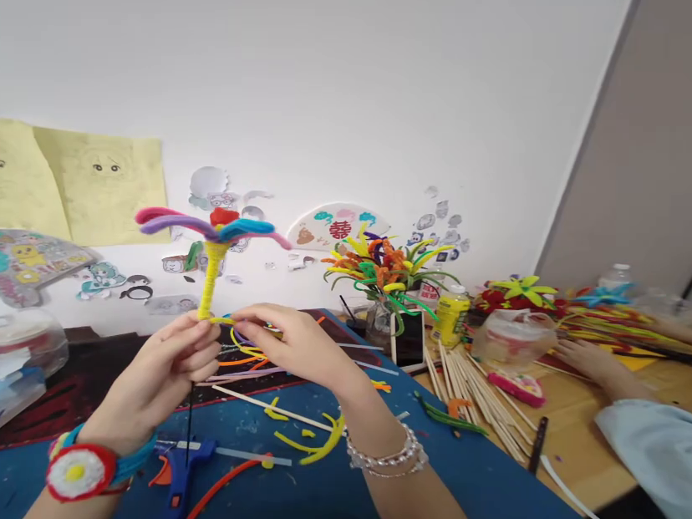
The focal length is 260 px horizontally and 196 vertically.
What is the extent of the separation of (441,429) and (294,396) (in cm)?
22.4

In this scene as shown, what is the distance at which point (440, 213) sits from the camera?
0.966m

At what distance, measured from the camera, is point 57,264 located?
43.2cm

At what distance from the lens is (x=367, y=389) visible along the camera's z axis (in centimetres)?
23.5

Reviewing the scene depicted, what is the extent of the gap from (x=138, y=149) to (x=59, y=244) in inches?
12.44

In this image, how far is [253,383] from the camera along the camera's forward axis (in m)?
0.459

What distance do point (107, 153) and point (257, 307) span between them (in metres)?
0.556

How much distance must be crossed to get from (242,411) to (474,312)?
823 mm

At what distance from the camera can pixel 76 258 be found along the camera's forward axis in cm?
44.7

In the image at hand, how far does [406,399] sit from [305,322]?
15.01 inches

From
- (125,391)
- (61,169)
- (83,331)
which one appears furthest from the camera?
(83,331)

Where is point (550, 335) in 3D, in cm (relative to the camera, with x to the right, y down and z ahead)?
(39.0, 20.1, 65.8)

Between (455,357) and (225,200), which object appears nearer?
(225,200)

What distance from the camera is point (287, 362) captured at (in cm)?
22.1

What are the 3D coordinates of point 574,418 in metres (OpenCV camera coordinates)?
(0.372, 0.360, 0.571)

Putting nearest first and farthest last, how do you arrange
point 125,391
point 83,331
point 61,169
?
point 125,391 → point 61,169 → point 83,331

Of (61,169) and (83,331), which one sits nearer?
(61,169)

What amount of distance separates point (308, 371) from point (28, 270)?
66.8 centimetres

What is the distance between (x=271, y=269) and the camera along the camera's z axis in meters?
0.706

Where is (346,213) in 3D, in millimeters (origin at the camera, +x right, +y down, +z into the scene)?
(-6, -174, 771)

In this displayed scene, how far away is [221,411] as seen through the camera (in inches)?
15.09

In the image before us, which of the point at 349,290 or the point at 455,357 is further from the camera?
the point at 349,290

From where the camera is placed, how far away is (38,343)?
1.109ft
